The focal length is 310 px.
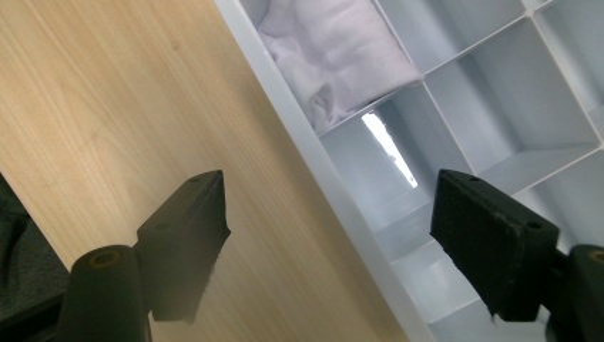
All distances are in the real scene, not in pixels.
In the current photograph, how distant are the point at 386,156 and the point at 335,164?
0.034m

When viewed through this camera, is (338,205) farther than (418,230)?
No

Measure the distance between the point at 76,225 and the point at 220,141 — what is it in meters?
0.117

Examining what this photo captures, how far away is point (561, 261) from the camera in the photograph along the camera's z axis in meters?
0.065

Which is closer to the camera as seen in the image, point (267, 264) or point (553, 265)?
point (553, 265)

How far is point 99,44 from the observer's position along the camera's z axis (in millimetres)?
207

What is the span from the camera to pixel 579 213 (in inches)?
7.72

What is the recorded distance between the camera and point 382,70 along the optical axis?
142 millimetres

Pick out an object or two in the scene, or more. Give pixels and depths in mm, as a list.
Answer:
- folded white cloth (342, 54): 151 mm

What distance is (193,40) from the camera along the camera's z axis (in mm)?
206

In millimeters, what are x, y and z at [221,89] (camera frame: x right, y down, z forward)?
(-53, -54, 207)

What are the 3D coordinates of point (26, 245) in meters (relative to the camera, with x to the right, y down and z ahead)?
(-0.272, 0.074, 0.304)

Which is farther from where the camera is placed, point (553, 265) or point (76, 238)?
point (76, 238)

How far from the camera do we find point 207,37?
0.673 ft

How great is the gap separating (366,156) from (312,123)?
7.5 cm

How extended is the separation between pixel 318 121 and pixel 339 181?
0.032 metres

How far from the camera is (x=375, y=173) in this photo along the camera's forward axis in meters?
0.204

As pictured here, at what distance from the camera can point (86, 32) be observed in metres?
0.207
